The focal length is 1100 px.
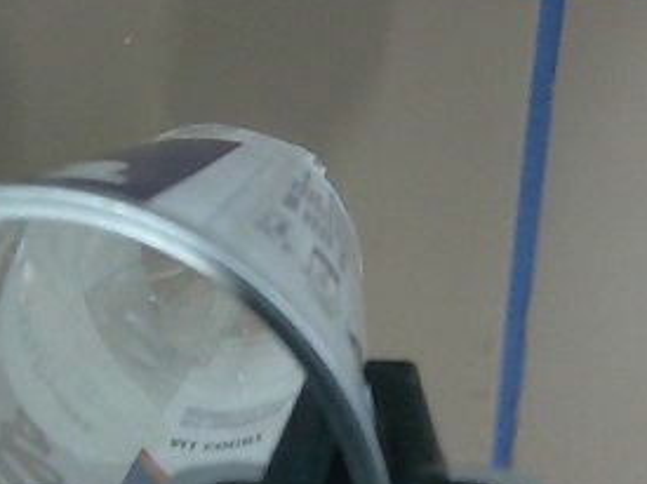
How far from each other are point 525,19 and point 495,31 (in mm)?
14

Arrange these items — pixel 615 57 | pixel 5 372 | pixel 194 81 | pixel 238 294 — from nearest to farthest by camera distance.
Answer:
1. pixel 238 294
2. pixel 5 372
3. pixel 194 81
4. pixel 615 57

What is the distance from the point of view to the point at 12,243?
23.9 cm

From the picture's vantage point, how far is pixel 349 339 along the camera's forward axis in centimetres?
16.3

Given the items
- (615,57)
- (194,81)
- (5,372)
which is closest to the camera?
(5,372)

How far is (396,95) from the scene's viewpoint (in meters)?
0.428

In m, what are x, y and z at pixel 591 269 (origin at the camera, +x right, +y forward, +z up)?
(0.113, 0.474, -0.011)

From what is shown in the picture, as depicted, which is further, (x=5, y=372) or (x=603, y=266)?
(x=603, y=266)

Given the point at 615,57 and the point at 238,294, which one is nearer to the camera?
the point at 238,294

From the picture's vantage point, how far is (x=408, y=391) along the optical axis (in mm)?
162

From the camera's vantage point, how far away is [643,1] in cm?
44.3

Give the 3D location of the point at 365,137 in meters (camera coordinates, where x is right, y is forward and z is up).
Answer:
(0.016, 0.428, 0.041)

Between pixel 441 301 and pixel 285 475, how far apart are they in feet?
1.050

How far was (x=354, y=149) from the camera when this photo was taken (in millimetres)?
427

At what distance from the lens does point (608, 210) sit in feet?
1.534

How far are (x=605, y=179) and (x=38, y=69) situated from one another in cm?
23.6

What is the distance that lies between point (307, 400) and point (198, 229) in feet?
0.099

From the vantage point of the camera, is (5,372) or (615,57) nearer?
(5,372)

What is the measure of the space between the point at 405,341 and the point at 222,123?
0.399ft

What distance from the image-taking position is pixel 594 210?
46.6 cm

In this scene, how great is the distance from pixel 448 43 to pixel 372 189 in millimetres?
64

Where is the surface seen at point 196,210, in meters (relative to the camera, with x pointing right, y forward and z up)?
(-0.019, 0.164, 0.005)

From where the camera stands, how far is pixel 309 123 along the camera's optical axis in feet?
1.370
